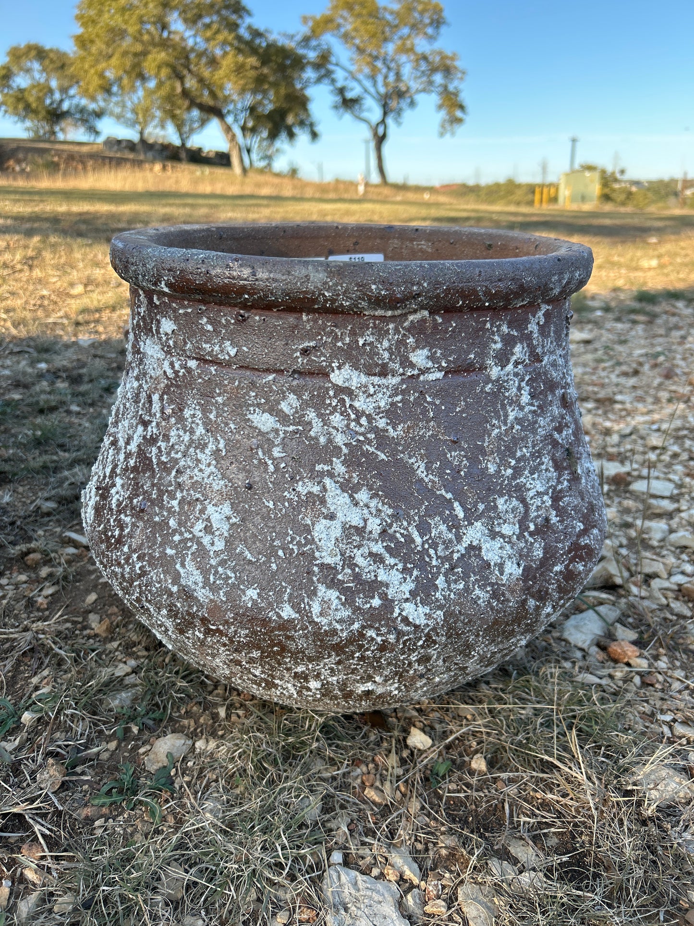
1. Along its longest axis, how long is the price tag sticker?
1: 2.3 inches 2: 1.1 inches 3: 0.5 inches
1
2. How far is the terracotta planter seen at <347, 454> to the pot lip seen at <352, 278>?
1: 2.4 inches 2: 5.3 inches 3: 1.6 inches 4: 3.5 inches
2
3. Find the true width of the terracotta planter.
1: 38.4 inches 2: 24.2 inches 3: 61.0 inches 4: 15.2 inches
4
